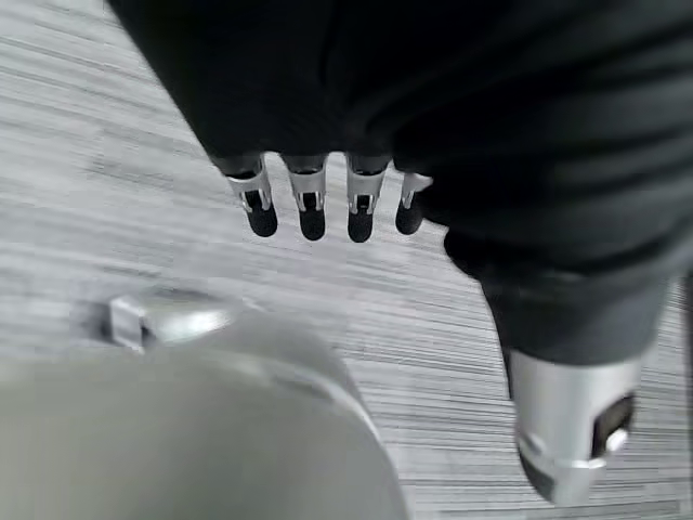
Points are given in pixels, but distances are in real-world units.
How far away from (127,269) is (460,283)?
66.7cm

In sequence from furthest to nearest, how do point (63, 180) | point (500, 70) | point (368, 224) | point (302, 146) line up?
point (63, 180)
point (368, 224)
point (302, 146)
point (500, 70)

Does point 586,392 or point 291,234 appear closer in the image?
point 586,392

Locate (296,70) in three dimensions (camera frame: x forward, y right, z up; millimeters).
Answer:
(63, -11, 39)

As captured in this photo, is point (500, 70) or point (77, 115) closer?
point (500, 70)

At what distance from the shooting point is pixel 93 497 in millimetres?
171

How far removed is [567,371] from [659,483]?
1.27 m

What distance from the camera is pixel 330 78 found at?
0.06 meters

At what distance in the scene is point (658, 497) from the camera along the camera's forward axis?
89.1 centimetres

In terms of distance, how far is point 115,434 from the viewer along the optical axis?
19.1cm

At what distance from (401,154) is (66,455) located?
0.749 ft

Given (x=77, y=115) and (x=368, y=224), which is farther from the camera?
(x=77, y=115)

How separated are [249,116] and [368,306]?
2.055ft

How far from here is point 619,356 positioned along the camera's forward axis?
63mm

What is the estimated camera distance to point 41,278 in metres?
0.50

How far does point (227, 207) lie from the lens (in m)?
0.62

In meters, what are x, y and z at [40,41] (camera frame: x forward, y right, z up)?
(0.550, -0.524, 0.399)

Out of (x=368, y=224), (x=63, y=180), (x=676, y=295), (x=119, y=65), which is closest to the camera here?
(x=368, y=224)

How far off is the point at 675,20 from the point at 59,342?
2.221 feet

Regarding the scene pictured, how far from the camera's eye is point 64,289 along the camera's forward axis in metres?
0.51

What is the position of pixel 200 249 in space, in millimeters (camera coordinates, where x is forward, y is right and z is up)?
(592, -268, 53)

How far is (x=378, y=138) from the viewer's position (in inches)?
2.93

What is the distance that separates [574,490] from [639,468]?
114.4 centimetres
